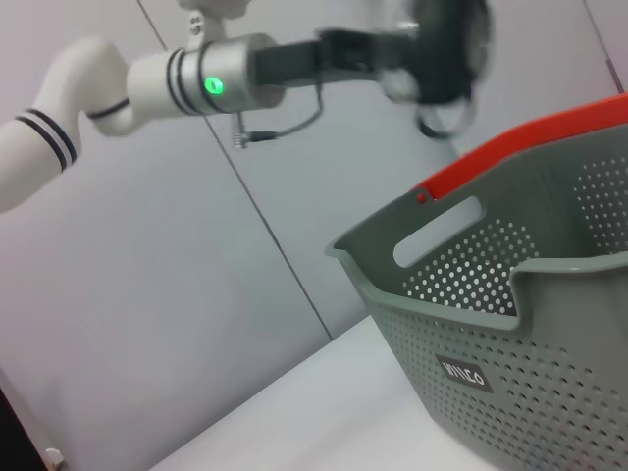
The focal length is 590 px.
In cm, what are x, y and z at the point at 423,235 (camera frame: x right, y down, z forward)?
(16.7, -0.5, 96.1)

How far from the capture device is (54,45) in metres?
0.790

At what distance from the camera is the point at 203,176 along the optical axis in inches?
33.65

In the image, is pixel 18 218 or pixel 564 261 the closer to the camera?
pixel 564 261

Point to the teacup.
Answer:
(444, 51)

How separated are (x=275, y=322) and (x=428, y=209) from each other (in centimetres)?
37.4

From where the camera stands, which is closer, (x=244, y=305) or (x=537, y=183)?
(x=537, y=183)

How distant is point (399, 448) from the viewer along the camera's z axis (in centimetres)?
55.6

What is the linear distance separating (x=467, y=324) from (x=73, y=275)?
2.029 ft

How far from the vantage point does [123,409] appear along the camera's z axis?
835 mm

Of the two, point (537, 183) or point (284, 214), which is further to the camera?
point (284, 214)

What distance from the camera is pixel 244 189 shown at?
0.874 metres

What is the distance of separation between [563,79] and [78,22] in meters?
0.614

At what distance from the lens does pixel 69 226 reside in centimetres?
80.2

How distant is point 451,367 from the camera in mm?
421

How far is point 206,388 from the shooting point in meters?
0.867

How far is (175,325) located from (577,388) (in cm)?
64.0

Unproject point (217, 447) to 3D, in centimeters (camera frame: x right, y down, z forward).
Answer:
(-13.1, 26.8, 76.3)
